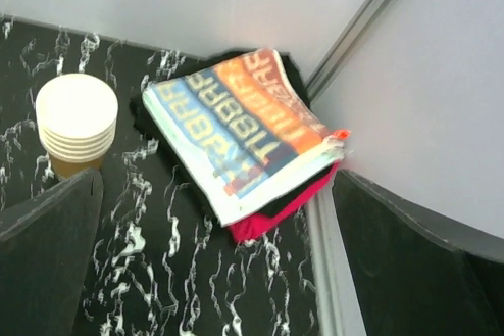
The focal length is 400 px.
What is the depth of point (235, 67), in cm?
70.1
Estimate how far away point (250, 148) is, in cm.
59.1
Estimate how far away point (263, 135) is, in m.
0.61
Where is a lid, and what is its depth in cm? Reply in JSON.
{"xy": [76, 103], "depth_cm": 44.8}
